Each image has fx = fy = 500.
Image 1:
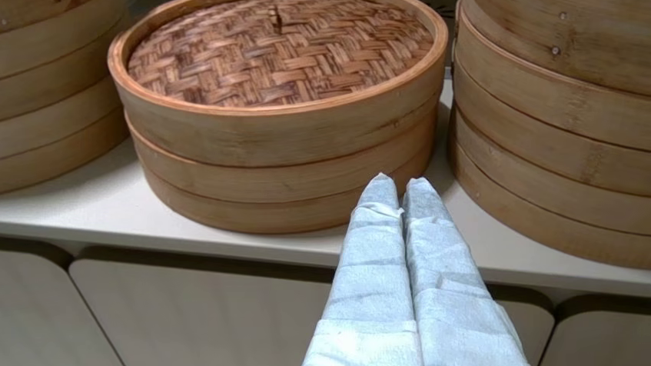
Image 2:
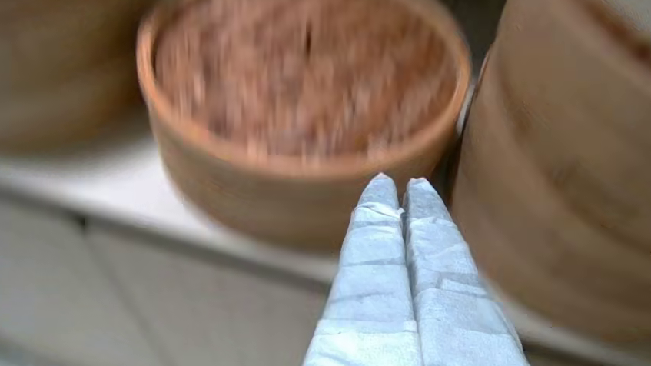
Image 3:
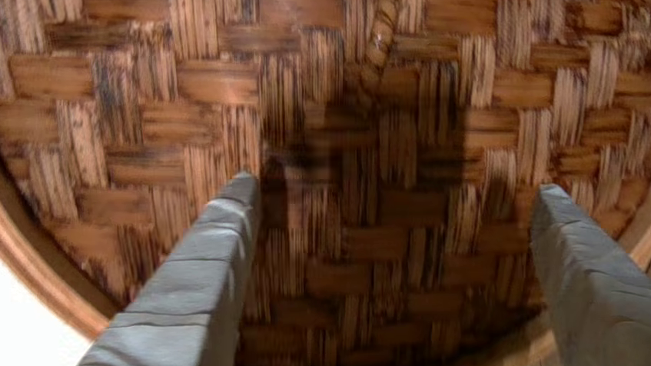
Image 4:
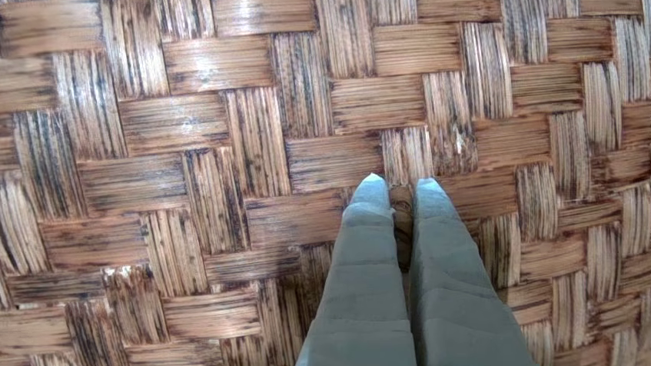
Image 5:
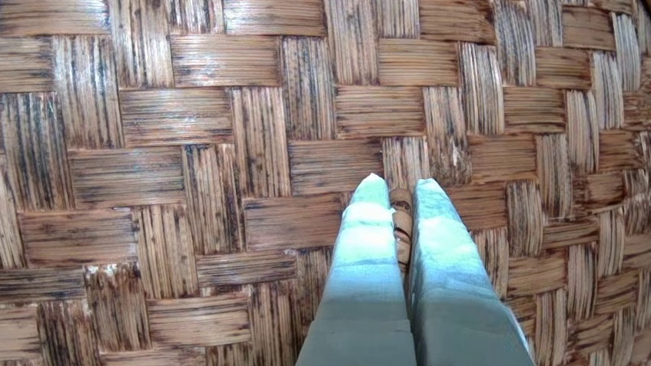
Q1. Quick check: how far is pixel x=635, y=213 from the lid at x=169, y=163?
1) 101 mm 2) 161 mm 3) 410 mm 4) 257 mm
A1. 2

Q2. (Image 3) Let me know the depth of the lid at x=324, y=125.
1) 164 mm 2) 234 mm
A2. 1

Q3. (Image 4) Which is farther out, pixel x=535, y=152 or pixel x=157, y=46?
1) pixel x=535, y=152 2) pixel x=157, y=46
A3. 1

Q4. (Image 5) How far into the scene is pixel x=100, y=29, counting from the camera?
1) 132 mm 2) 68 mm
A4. 1

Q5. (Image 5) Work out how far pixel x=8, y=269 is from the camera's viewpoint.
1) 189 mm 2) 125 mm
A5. 2

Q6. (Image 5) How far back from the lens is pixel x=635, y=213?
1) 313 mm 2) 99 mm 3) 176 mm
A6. 3

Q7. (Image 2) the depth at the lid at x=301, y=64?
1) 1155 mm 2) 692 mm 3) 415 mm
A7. 3

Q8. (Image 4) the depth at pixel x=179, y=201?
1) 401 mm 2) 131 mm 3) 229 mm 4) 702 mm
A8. 2

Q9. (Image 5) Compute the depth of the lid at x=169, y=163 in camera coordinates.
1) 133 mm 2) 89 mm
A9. 1

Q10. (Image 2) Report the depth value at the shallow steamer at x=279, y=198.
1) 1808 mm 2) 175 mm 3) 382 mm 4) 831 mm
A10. 3

